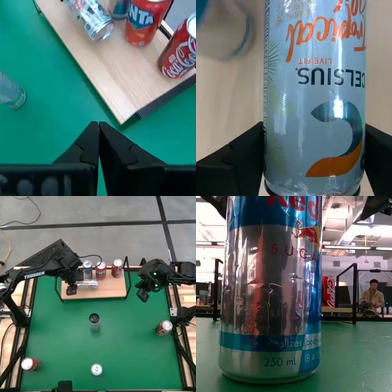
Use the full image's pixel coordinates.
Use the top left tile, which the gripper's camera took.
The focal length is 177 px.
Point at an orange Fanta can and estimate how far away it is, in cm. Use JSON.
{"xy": [144, 19], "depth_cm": 30.7}
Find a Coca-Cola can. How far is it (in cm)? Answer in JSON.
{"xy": [189, 44], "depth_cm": 26.0}
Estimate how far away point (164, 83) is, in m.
0.352
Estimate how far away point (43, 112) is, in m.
0.411
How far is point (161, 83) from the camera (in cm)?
35.2
